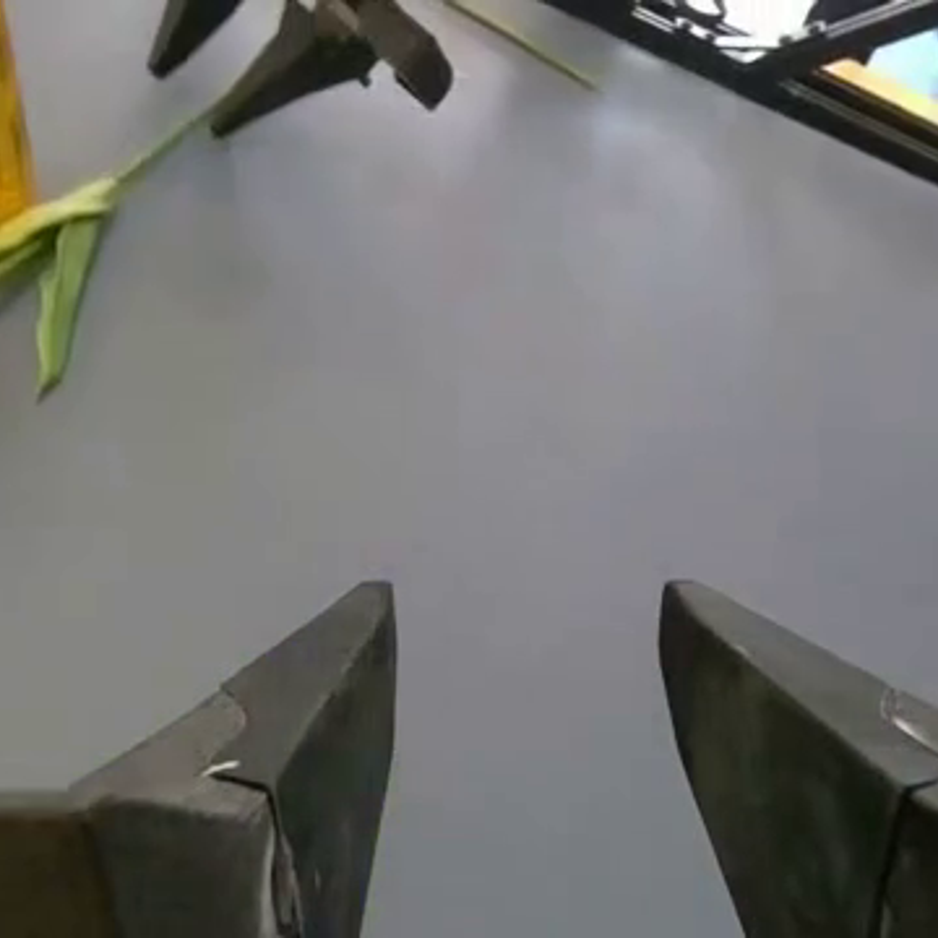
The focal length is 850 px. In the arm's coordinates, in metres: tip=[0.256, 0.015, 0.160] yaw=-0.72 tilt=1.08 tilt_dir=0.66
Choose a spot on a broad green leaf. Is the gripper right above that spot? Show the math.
Broad green leaf: pixel (63, 282)
Going straight down, the gripper lands at: (286, 916)
Gap right in the image ≈ -0.116 m
Gap up in the image ≈ 0.207 m
Image right, in the arm's axes = (cos(yaw), sin(yaw)) = (cos(-0.72), sin(-0.72)) = (0.752, -0.659)
Image up, in the arm's axes = (-sin(yaw), cos(yaw)) = (0.659, 0.752)
Move = gap right × image right + gap up × image up = -0.116 × (0.752, -0.659) + 0.207 × (0.659, 0.752) = (0.049, 0.232) m
Goal = tip + move = (0.256, 0.015) + (0.049, 0.232) = (0.305, 0.247) m
Length of the move = √(0.049² + 0.232²) = 0.237 m
Lined up (within 0.02 m)? 0.237 ≥ 0.02, so no
